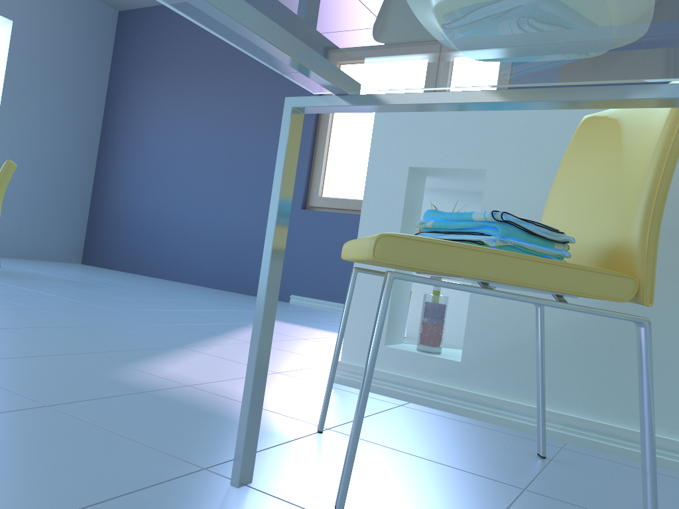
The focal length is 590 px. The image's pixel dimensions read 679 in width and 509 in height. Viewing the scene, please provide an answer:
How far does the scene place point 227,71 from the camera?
16.3 feet

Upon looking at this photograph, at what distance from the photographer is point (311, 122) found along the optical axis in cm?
448

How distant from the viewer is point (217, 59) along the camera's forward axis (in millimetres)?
5027

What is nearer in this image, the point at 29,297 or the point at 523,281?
the point at 523,281

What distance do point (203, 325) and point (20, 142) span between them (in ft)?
11.9

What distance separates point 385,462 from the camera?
1.02 metres

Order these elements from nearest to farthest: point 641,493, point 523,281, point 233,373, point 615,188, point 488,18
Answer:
point 488,18 < point 523,281 < point 615,188 < point 641,493 < point 233,373

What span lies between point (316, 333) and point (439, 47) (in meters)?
2.19

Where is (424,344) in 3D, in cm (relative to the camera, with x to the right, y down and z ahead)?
(22, 24, 155)

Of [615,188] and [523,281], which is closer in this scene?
[523,281]

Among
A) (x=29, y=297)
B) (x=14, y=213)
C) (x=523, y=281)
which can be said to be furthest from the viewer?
(x=14, y=213)

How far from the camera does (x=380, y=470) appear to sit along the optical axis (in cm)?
97

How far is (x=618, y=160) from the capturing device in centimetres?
99

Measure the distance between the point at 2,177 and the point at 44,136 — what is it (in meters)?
1.77

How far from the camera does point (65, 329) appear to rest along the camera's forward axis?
1915 mm

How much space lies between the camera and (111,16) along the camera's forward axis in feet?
18.7

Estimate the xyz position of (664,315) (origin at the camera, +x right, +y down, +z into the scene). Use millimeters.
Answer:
(699, 132, 1267)

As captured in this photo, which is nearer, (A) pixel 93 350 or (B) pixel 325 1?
(B) pixel 325 1

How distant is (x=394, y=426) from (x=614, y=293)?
1.99ft

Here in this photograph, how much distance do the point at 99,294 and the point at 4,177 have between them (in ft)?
3.98

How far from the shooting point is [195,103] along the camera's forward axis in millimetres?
5117

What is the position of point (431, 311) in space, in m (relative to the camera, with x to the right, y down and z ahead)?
(0.24, 0.15, 1.55)

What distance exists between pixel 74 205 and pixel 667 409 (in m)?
5.45
